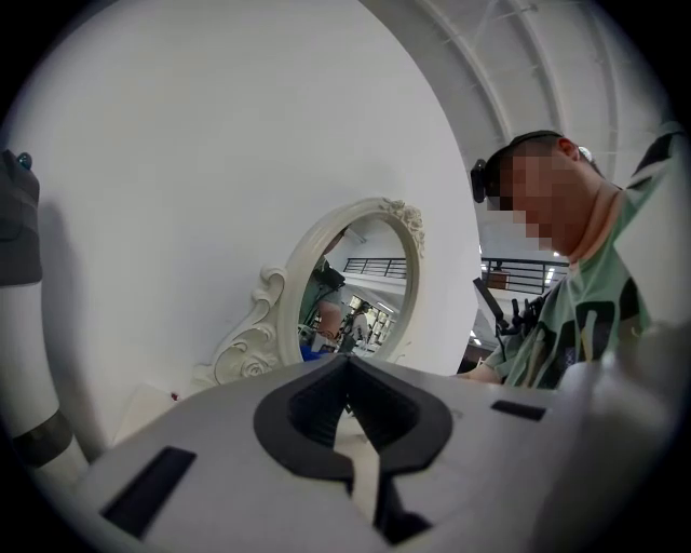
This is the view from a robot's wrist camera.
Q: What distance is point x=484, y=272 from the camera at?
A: About 339 cm.
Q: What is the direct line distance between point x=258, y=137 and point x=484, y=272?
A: They're about 485 cm apart.
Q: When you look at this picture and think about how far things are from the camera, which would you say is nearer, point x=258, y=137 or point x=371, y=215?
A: It's point x=258, y=137.
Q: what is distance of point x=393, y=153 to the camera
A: It's about 54 cm away.
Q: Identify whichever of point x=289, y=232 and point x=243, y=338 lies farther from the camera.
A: That's point x=289, y=232.
